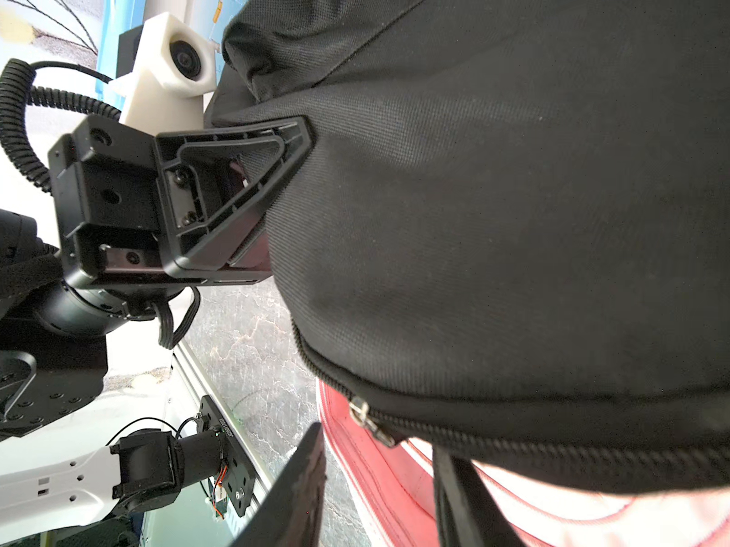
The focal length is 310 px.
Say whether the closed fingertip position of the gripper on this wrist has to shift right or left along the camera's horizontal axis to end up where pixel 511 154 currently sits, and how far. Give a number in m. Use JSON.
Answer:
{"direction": "right", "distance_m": 0.045}

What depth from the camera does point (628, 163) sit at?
80 millimetres

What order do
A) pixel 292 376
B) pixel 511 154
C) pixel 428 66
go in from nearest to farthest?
pixel 511 154, pixel 428 66, pixel 292 376

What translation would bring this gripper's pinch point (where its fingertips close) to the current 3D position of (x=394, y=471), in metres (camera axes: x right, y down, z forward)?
(0.020, 0.092, 0.140)

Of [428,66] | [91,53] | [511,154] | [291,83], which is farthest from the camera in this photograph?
[91,53]

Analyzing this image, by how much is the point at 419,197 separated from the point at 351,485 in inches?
8.00

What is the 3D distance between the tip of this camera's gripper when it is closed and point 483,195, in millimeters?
80

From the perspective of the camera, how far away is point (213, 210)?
0.153 metres

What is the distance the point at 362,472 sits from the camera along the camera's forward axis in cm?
22.6

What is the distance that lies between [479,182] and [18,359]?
251 millimetres

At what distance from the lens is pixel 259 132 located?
14.6 centimetres

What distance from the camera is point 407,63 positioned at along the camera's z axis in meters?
0.138

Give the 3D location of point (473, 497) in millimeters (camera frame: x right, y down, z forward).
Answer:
(24, 45, 67)

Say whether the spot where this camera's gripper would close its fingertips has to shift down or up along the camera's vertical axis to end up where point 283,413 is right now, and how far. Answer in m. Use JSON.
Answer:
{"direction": "down", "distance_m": 0.123}

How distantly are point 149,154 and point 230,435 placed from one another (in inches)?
18.18

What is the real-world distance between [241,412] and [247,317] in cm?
13.8

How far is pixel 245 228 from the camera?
5.78 inches

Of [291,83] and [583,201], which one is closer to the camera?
[583,201]

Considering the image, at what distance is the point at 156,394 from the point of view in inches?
28.69

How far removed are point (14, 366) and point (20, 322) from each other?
22 millimetres

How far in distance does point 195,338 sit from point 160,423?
25.7 cm

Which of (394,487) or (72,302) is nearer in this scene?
(72,302)

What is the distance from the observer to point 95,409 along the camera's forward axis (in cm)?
66.1

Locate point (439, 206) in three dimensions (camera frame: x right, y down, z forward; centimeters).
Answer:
(2.6, -2.1, 10.4)

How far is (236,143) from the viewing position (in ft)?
0.482

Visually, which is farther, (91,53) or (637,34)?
(91,53)

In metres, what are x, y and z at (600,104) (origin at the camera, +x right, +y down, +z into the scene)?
(0.070, -0.047, 0.089)
